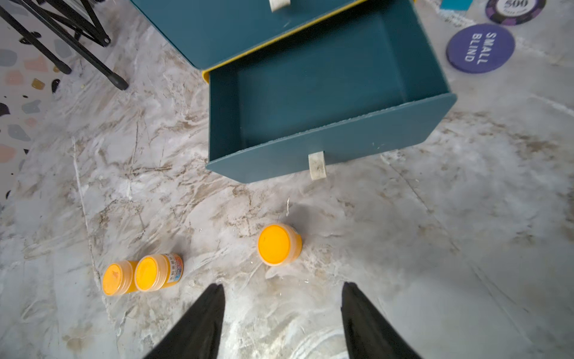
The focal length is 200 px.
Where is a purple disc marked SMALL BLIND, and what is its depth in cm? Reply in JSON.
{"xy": [479, 48], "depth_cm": 18.3}
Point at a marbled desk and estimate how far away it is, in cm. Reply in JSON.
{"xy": [465, 248], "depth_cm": 15.4}
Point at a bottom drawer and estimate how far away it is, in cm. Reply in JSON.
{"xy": [326, 142], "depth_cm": 16.0}
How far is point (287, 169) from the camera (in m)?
0.204
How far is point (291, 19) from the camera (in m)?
0.170
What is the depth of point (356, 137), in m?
0.157
